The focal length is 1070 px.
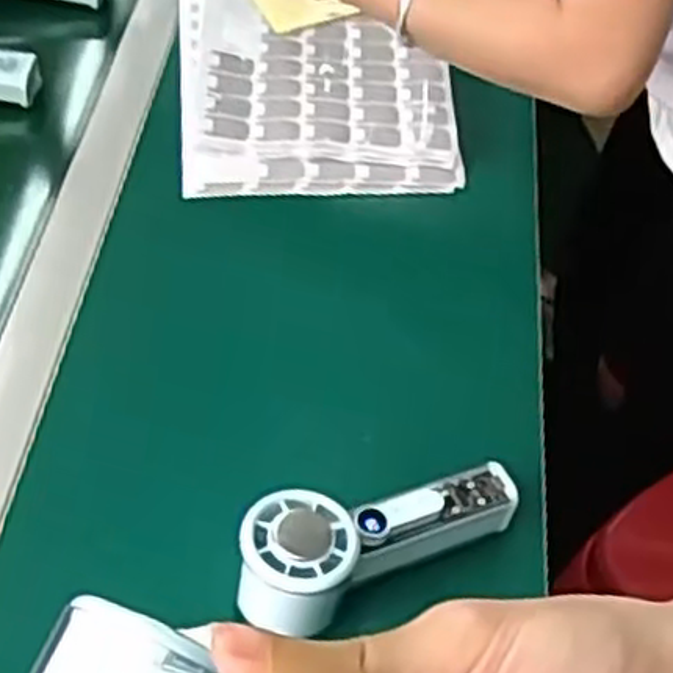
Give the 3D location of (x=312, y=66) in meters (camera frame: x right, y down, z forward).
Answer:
(-0.019, -0.210, 0.858)

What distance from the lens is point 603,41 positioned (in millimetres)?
670

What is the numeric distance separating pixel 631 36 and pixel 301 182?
9.85 inches

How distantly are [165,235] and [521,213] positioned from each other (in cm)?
26.4

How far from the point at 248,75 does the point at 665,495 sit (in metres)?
0.528

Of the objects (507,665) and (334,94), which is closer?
(507,665)

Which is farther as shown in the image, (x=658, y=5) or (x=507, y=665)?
(x=658, y=5)

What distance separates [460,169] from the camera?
80.4cm

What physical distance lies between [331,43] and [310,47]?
0.018m

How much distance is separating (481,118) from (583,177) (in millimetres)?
208

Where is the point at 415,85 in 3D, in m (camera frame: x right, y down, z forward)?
(0.062, -0.194, 0.850)

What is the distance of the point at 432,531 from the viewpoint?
1.806 feet

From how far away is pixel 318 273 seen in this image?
79.9cm

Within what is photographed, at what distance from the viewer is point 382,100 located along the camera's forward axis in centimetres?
83.7

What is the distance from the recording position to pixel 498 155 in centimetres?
82.0

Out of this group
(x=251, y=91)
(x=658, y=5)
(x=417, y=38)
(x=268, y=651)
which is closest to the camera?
(x=268, y=651)

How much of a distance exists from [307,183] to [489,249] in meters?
0.144

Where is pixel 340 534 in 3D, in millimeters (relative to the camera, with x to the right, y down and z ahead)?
(2, 97, 522)

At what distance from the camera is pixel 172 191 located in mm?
780

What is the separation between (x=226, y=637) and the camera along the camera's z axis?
20.3 centimetres

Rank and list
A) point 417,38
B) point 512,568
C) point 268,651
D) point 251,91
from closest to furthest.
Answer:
point 268,651, point 512,568, point 417,38, point 251,91

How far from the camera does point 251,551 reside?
508mm

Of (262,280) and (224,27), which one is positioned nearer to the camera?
(262,280)
